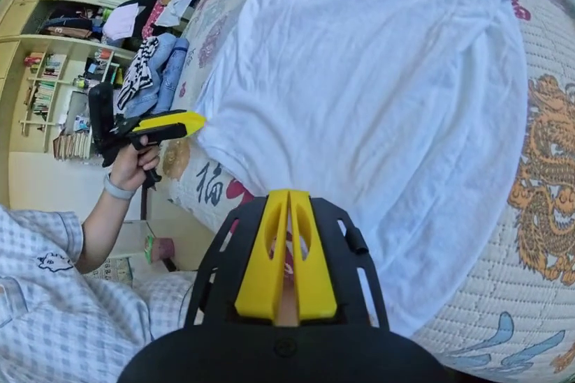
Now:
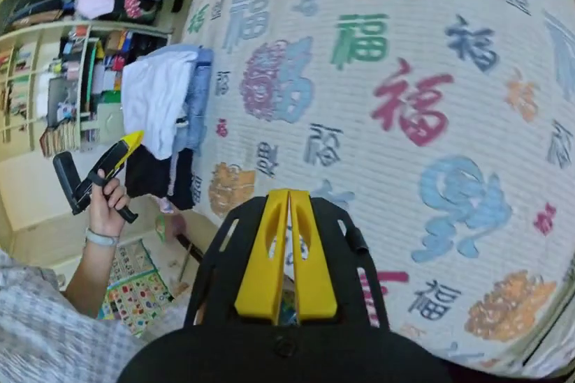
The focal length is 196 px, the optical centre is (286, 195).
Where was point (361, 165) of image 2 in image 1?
[263, 46]
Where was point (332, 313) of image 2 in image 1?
on the gripper
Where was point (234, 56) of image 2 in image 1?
[201, 37]
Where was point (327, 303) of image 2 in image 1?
on the gripper
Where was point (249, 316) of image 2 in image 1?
on the gripper
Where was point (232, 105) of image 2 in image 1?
[192, 68]
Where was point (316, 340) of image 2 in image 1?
on the gripper
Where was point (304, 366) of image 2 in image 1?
on the gripper
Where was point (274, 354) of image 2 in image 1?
on the gripper
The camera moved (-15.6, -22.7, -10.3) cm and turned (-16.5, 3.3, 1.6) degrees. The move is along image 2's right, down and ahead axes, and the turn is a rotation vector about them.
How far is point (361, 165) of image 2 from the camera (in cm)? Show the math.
Same point in image 1: (263, 46)
Lens distortion: too large to triangulate
Estimated depth ≈ 26.3 cm
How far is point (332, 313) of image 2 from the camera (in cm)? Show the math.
Same point in image 1: it moves with the camera, so can't triangulate
Estimated depth ≈ 5.7 cm
